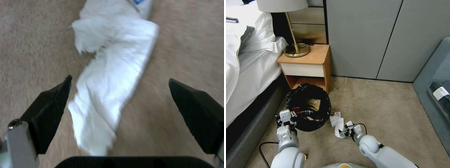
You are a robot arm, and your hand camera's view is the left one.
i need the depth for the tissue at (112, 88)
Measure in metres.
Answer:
0.174 metres
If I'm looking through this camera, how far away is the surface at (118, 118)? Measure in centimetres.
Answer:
17.1 centimetres
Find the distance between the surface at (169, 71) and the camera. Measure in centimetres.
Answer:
18.8 centimetres
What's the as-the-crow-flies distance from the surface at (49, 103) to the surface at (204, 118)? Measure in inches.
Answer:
4.3 inches
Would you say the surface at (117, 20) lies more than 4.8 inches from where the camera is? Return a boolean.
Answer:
True
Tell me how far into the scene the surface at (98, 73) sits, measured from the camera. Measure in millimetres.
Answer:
182 millimetres
